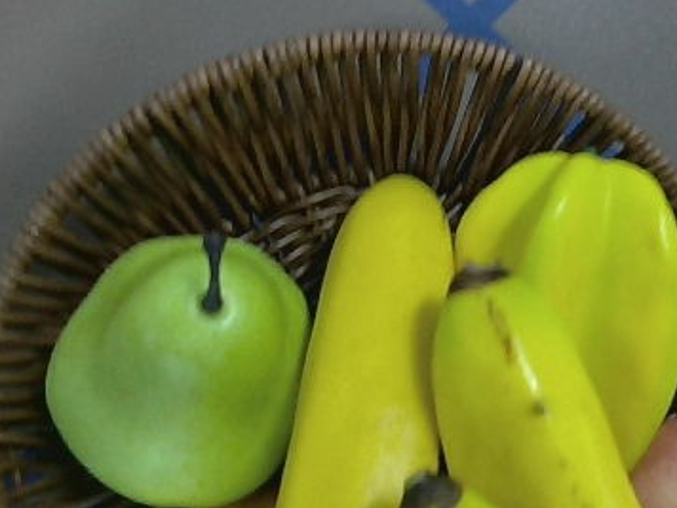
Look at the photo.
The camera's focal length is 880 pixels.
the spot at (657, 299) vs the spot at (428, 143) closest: the spot at (657, 299)
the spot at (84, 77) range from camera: 28.8 cm
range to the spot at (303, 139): 26.9 cm
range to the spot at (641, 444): 21.3 cm
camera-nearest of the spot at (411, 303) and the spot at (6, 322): the spot at (411, 303)
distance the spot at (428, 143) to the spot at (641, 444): 11.2 cm
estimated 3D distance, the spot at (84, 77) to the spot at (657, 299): 18.7 cm
